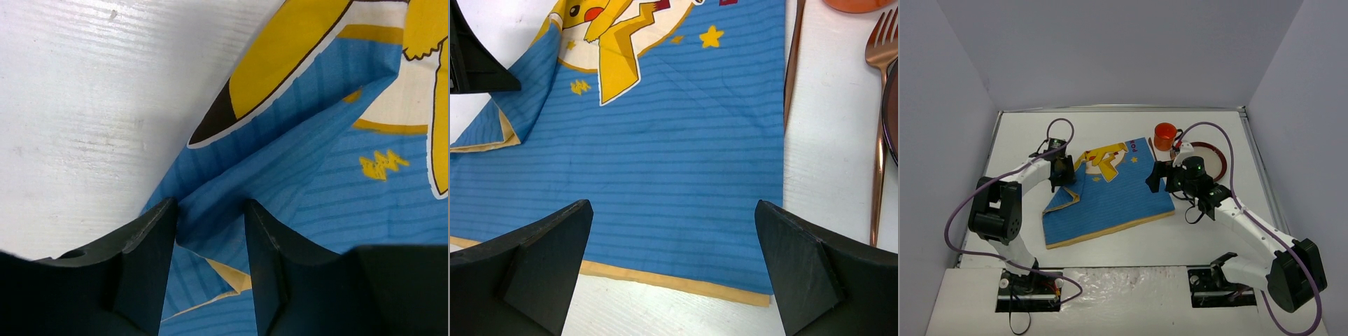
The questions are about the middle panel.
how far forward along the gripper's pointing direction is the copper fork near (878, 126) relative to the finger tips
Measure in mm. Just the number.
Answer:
103
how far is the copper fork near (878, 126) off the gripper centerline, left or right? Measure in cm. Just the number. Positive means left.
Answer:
-18.1
